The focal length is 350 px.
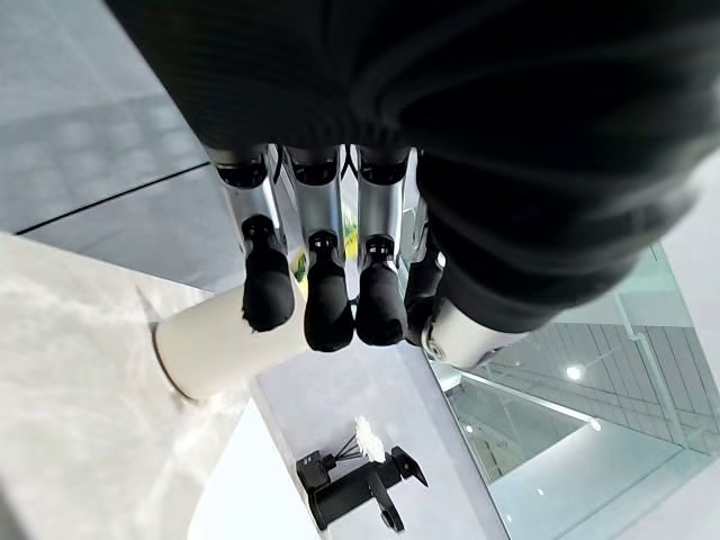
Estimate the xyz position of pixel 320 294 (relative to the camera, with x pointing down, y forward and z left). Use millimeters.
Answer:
(1, 120, 16)

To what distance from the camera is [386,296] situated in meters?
0.114

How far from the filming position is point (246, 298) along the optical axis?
4.57 inches

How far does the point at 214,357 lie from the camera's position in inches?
10.19

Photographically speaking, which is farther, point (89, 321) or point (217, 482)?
point (217, 482)

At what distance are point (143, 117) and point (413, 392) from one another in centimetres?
61.8

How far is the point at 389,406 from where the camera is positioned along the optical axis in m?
0.629

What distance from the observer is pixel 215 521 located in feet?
0.810

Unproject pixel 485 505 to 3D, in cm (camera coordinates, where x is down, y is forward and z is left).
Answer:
(40.8, 67.0, -22.5)

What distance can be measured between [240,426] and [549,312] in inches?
15.58

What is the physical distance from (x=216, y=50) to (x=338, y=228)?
3.16 inches

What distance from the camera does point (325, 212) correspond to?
12.6 cm

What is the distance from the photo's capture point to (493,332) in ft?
0.276

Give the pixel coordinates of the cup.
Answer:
(215,343)

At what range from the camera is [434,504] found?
0.647 meters

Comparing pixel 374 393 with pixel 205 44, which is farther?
pixel 374 393

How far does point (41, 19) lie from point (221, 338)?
0.595m

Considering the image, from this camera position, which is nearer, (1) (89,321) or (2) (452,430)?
(1) (89,321)
